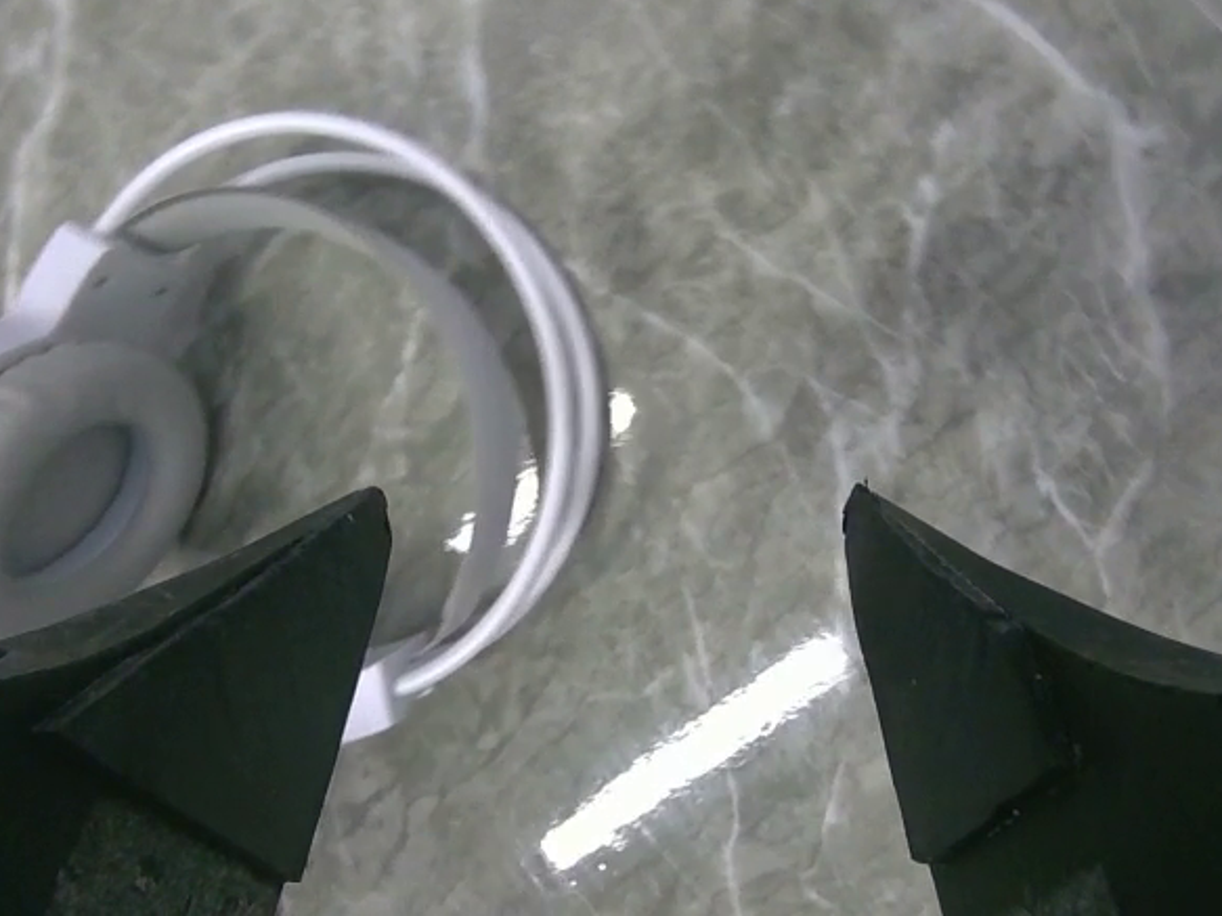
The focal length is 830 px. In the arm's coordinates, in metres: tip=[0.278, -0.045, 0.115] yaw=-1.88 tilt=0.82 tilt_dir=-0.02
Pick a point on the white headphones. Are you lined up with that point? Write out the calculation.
White headphones: pixel (76, 411)
Going straight down, the gripper lands at: (733, 433)
Gap right in the image: about -0.183 m
Gap up in the image: about 0.009 m
Image right, in the arm's axes = (cos(yaw), sin(yaw)) = (cos(-1.88), sin(-1.88)) = (-0.304, -0.953)
Image up, in the arm's axes = (-sin(yaw), cos(yaw)) = (0.953, -0.304)
Move = gap right * image right + gap up * image up = -0.183 * (-0.304, -0.953) + 0.009 * (0.953, -0.304) = (0.064, 0.172) m
Target = tip + move = (0.278, -0.045) + (0.064, 0.172) = (0.342, 0.127) m
Length of the move = sqrt(0.064^2 + 0.172^2) = 0.184 m
Lined up (within 0.02 m)? 0.184 >= 0.02, so no
